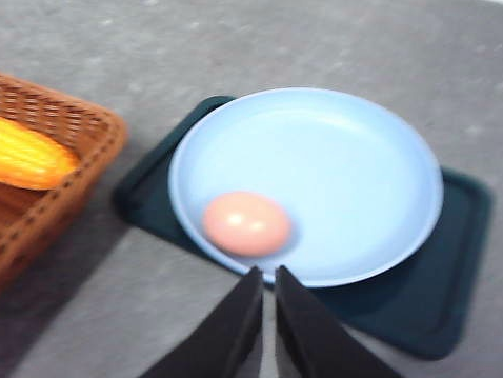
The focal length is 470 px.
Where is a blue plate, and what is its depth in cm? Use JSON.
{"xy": [355, 177], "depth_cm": 38.0}
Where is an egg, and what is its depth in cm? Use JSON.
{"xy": [244, 222], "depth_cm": 30.4}
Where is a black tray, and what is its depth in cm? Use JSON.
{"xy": [413, 306], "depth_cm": 31.0}
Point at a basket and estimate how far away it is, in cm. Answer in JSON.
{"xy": [13, 235], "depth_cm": 27.3}
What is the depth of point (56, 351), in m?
0.286
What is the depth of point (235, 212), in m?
0.307
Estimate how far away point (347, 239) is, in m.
0.340
